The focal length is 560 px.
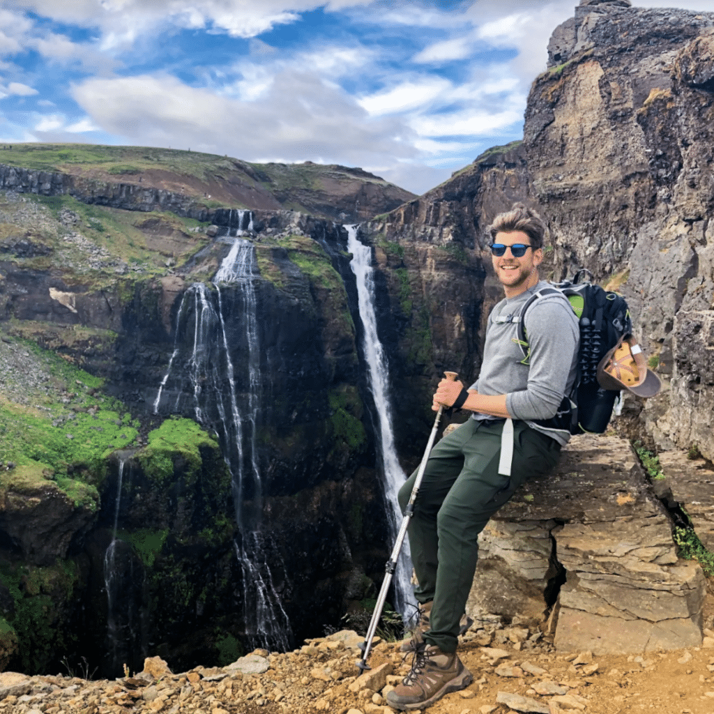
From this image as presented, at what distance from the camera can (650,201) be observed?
22.6 metres

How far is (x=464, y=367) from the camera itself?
3544cm

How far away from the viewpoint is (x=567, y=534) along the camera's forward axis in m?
4.44

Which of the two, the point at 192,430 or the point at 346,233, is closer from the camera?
the point at 192,430

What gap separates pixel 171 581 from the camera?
19.7 m

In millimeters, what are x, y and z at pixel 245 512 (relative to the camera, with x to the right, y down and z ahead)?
(-4647, 6442, 23203)

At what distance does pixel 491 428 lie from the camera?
375 centimetres

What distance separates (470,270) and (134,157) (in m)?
25.4

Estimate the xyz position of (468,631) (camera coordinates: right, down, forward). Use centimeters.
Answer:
(91, 222, 453)

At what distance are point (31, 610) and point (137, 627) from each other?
149 inches

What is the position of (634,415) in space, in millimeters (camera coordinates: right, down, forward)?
(6402, 1358, 12875)

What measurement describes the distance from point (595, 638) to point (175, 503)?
18847 mm

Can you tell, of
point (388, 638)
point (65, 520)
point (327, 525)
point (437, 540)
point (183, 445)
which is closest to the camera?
point (437, 540)

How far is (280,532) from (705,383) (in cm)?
2098

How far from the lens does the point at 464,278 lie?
37.1 m

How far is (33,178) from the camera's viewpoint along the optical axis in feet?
103

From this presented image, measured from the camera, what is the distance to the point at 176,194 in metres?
34.1

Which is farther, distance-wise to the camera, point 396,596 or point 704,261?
point 396,596

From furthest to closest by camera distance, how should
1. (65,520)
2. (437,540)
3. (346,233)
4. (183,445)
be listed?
(346,233), (183,445), (65,520), (437,540)

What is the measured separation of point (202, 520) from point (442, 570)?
19.6 meters

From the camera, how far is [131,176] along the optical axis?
35.8 meters

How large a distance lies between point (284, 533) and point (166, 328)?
34.5 feet
